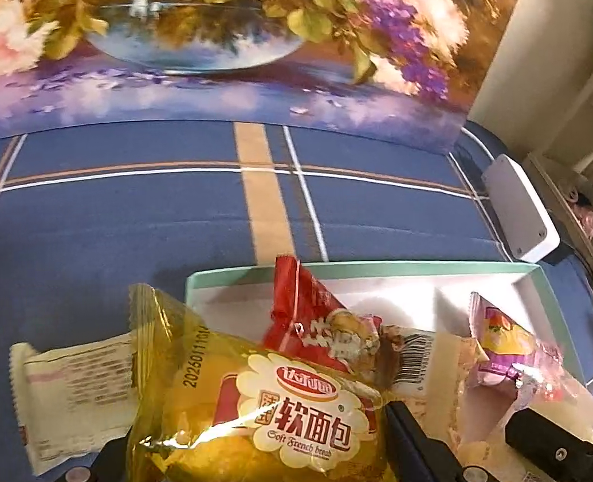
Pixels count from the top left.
1. In terms of depth, which comes first from the camera: the spot at pixel (398, 67) or the spot at pixel (19, 294)?
the spot at pixel (19, 294)
2. Distance of the spot at pixel (359, 416) from the lens (centimetres)?
9.3 cm
3. I need the actual distance from the spot at pixel (129, 305) to the spot at pixel (22, 93), not the on-screen one. In centimetres, please.
22.2 cm
